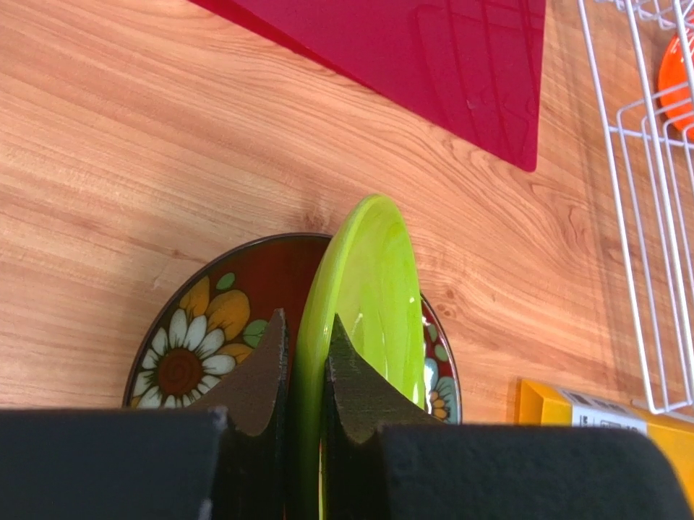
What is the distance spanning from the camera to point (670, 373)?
37.2cm

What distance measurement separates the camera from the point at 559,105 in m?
0.360

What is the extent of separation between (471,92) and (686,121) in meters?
0.257

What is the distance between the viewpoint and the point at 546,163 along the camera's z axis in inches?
13.44

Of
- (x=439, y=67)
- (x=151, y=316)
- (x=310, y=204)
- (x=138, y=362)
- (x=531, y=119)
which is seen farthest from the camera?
(x=531, y=119)

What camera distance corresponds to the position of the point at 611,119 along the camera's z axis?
394 mm

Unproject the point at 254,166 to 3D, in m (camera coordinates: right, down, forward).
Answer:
(-0.046, -0.046, 0.226)

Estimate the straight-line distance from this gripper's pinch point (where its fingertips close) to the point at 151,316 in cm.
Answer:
8.2

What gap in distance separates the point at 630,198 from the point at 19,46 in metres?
0.414

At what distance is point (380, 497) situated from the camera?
0.036 m

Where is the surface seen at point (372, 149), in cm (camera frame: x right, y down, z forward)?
(1.4, -6.2, 26.5)

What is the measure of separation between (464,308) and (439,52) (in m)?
0.162

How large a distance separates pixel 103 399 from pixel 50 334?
0.032 meters

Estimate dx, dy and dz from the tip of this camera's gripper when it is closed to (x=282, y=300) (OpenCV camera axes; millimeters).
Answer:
(-14, -4, 44)

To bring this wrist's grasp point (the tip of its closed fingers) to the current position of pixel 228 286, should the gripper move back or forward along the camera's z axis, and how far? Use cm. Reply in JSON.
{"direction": "forward", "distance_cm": 3.3}

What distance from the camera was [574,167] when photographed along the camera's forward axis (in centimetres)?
35.6

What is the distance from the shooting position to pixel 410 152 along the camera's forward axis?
27.9 centimetres

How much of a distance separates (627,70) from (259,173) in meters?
0.360

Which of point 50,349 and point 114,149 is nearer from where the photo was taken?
point 50,349

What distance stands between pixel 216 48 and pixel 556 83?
0.261 meters

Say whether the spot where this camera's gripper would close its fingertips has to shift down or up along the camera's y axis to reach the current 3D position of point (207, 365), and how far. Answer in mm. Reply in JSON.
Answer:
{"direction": "down", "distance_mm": 19}

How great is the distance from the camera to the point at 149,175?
200mm

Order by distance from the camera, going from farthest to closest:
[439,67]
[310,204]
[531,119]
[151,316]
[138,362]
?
1. [531,119]
2. [439,67]
3. [310,204]
4. [151,316]
5. [138,362]

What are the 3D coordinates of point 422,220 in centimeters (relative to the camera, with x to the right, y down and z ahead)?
(4.3, -2.3, 27.4)

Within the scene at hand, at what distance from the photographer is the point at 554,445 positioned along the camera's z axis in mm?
34

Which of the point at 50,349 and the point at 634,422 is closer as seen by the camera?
the point at 50,349
